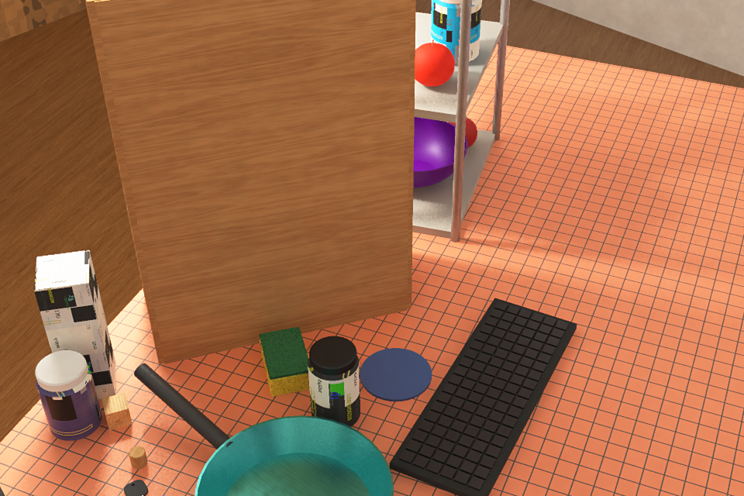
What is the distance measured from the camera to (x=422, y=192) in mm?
1769

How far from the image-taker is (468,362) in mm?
1440

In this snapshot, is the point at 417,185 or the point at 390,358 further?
the point at 417,185

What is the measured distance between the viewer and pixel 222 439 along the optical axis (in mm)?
1297

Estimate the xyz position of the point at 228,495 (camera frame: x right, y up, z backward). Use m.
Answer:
(-0.180, -0.310, -1.280)

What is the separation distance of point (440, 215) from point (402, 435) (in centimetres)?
47.7

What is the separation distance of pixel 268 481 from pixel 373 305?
0.339 m

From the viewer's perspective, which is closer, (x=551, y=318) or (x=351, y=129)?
(x=351, y=129)

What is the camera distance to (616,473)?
1304 millimetres

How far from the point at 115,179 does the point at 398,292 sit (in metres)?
2.050

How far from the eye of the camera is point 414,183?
5.679ft

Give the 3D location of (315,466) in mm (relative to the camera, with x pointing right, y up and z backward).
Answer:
(-73, -281, -1314)

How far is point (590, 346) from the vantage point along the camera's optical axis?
1487 millimetres

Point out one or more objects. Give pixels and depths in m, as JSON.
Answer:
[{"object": "coaster", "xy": [395, 374], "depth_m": 1.441}, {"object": "cube", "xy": [116, 411], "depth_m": 1.357}]

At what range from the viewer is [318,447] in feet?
4.359

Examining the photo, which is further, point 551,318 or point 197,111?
point 551,318

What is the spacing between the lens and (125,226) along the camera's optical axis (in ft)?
10.338

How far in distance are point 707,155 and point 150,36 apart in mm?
1121
